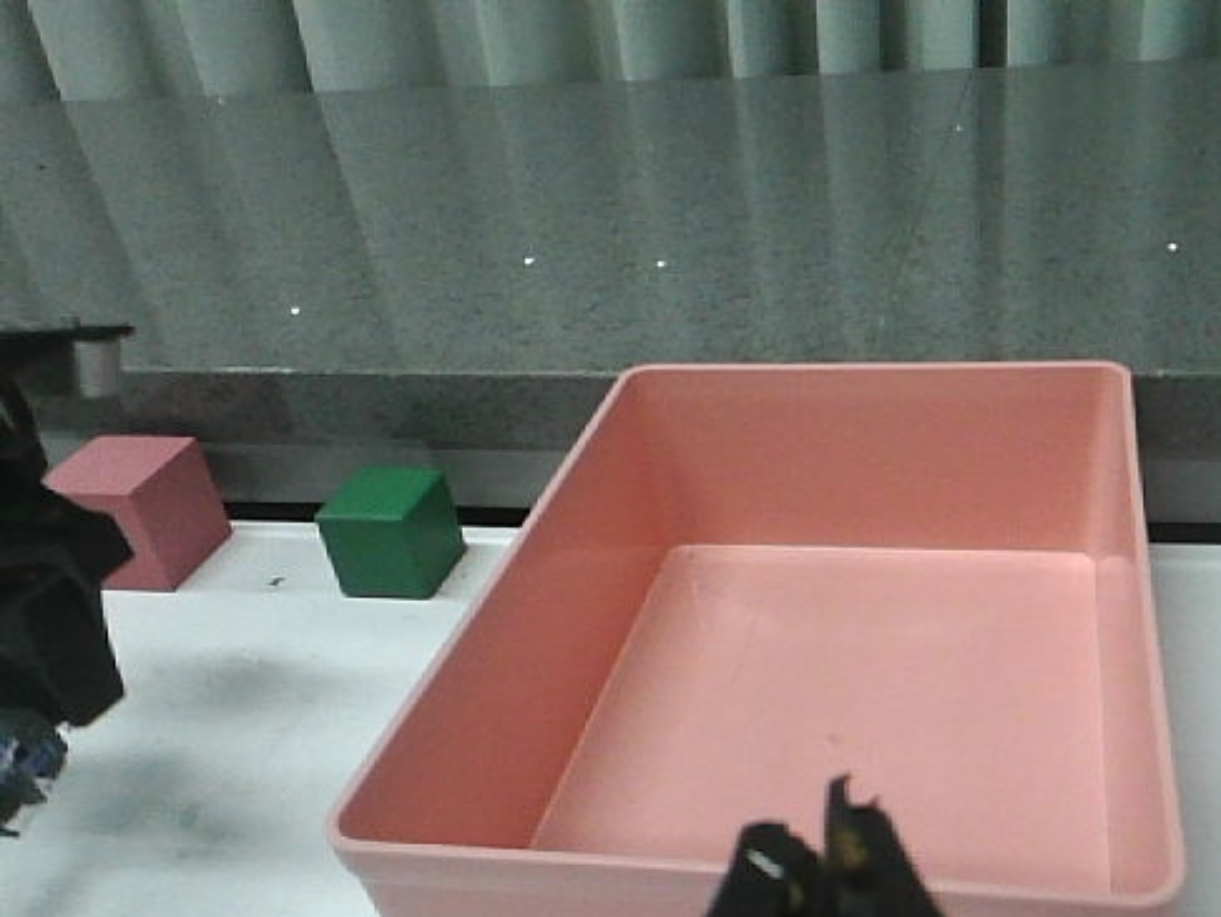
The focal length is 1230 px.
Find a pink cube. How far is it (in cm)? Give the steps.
Pixel: (146, 483)
Edge pixels: (107, 437), (187, 573)
Apparent size = √((187 − 107)² + (573 − 437)²) = 158 px
Physical size ≈ 8.7 cm
Distance = focal length × physical size / apparent size = 1230 × 8.7 / 158 = 67.7 cm
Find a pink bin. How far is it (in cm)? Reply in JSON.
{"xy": [785, 579], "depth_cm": 61.7}
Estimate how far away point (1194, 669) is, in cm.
54.1
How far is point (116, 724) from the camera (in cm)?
57.1
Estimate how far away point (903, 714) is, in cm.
52.5
